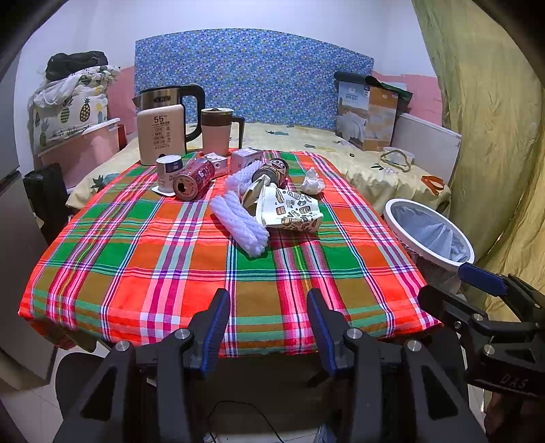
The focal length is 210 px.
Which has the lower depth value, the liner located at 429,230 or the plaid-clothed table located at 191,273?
the plaid-clothed table
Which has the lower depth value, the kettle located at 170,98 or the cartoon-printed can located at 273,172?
the cartoon-printed can
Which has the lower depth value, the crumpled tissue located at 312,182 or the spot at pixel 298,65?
the crumpled tissue located at 312,182
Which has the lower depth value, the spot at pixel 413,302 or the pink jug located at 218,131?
the spot at pixel 413,302
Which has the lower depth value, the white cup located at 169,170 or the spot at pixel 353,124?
the white cup located at 169,170
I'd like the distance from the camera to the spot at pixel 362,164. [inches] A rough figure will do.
35 in
